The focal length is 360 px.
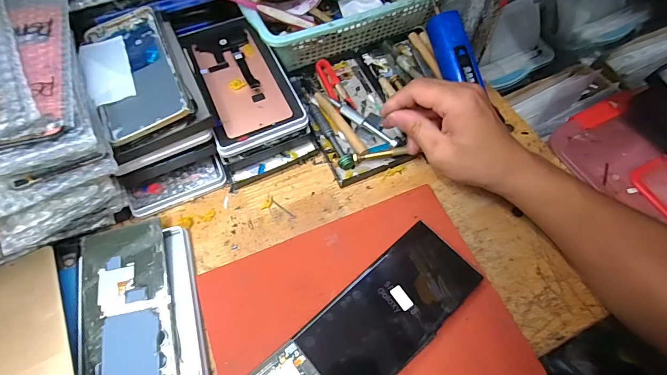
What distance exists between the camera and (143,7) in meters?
0.390

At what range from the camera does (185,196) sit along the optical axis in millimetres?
379

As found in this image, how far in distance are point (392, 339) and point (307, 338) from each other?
7.1 cm

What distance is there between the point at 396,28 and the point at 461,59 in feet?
0.363

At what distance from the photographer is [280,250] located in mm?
359

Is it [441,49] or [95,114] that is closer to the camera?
[95,114]

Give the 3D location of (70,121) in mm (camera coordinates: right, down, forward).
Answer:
(-197, -49, 272)

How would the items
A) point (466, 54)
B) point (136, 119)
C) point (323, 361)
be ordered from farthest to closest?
point (466, 54) > point (136, 119) > point (323, 361)

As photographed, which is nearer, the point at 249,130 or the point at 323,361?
the point at 323,361

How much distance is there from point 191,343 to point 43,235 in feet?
0.499

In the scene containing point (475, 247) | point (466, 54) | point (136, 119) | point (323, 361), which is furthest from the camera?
point (466, 54)

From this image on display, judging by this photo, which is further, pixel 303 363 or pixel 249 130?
pixel 249 130

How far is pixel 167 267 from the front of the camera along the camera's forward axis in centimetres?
34.8

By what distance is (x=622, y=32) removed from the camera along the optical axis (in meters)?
0.602

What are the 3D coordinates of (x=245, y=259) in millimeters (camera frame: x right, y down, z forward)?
(-87, 71, 358)

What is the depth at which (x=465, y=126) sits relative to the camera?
0.999ft

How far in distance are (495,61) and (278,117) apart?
0.415 metres

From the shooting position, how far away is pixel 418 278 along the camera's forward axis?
326 mm

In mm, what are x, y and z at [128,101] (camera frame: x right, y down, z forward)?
(-190, -79, 335)

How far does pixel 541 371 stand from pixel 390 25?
400 mm

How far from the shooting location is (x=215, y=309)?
1.098ft

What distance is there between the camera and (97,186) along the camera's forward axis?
12.46 inches

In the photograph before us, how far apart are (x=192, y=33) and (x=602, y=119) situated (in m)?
0.520
